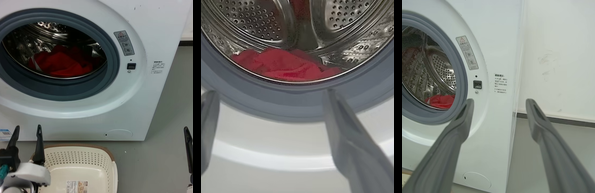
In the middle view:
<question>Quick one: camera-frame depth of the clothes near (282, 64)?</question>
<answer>50.2 cm</answer>
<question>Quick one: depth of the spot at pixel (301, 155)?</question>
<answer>41.4 cm</answer>
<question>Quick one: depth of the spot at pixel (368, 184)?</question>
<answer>7.0 cm</answer>
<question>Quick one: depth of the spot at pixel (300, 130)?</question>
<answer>38.9 cm</answer>
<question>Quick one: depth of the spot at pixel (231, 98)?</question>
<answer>34.9 cm</answer>
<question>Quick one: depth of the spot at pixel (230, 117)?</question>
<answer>37.0 cm</answer>
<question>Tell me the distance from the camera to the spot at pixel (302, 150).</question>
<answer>41.0 cm</answer>
